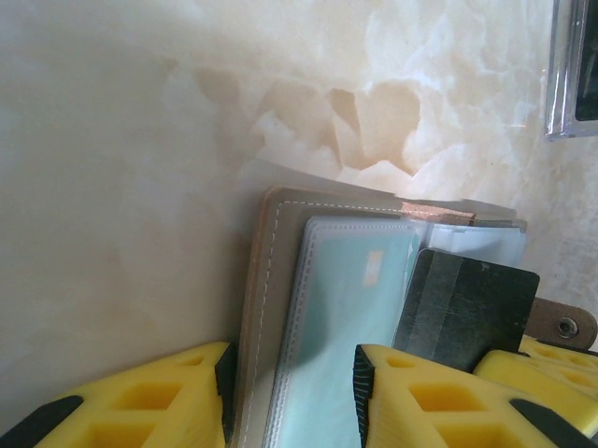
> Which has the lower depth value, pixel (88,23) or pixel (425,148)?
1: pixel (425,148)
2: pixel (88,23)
2
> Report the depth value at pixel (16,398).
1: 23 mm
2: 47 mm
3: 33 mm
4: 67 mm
4
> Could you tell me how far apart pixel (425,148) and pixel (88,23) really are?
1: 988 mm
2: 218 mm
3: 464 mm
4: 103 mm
4
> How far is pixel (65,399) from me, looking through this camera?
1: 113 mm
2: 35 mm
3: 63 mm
3
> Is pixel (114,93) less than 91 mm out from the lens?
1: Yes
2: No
1
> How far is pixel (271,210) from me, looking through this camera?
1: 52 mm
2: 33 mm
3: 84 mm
3
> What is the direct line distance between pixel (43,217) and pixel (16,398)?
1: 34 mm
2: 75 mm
1
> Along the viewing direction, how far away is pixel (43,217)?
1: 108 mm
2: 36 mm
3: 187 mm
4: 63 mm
4
